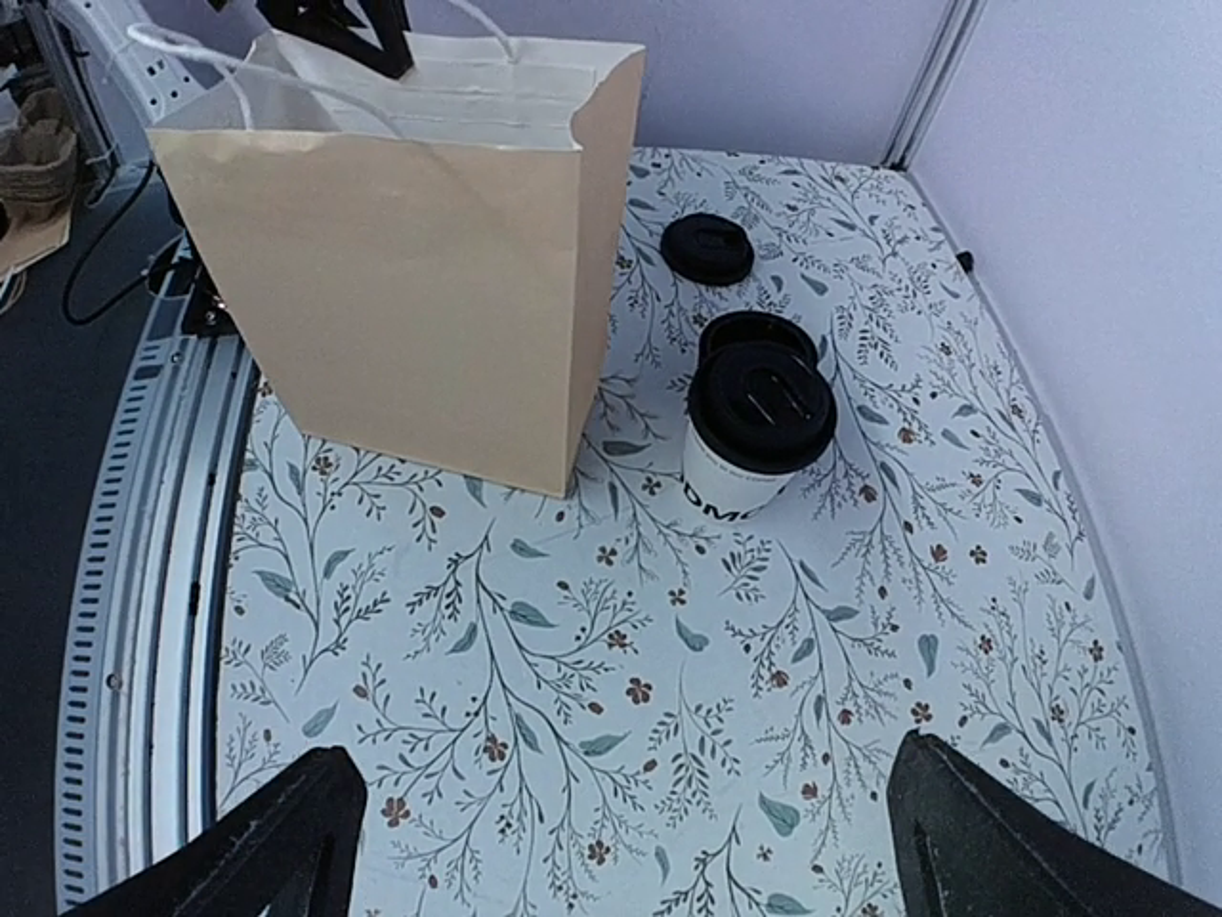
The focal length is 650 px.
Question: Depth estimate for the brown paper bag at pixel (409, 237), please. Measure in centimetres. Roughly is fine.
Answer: 26 centimetres

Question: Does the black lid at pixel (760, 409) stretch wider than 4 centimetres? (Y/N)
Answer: Y

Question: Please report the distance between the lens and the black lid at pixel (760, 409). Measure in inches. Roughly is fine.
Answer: 14 inches

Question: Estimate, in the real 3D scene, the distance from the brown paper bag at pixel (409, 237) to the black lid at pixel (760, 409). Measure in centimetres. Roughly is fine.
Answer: 21 centimetres

